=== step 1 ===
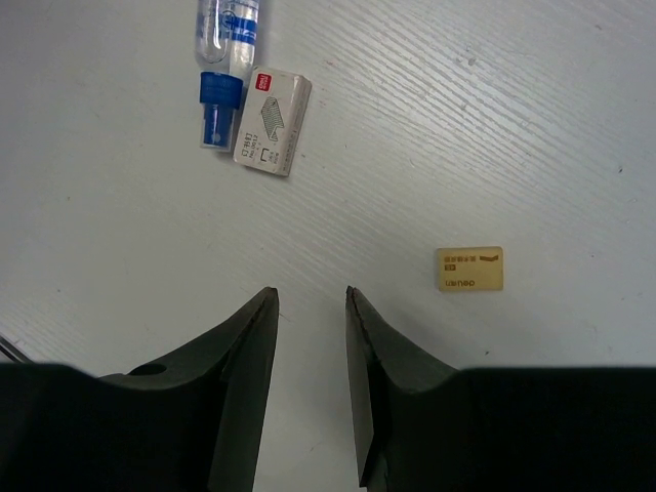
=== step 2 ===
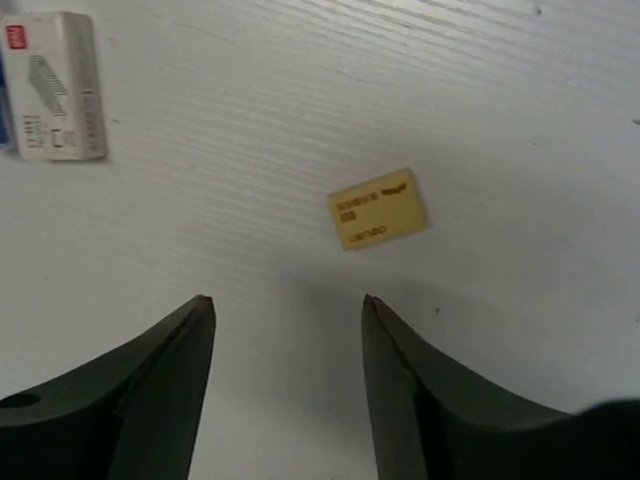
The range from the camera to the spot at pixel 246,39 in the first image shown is 21.4 cm.
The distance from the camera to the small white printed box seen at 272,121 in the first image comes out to 21.9 cm.
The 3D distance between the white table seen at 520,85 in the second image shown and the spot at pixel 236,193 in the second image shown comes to 11.3 cm.
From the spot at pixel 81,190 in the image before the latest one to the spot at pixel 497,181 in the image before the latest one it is 26.9 cm.
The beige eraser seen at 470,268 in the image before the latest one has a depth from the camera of 21.1 cm.
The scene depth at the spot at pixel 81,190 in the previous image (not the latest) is 27.6 cm.
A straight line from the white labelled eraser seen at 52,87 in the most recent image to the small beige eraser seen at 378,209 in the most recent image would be 13.2 cm long.
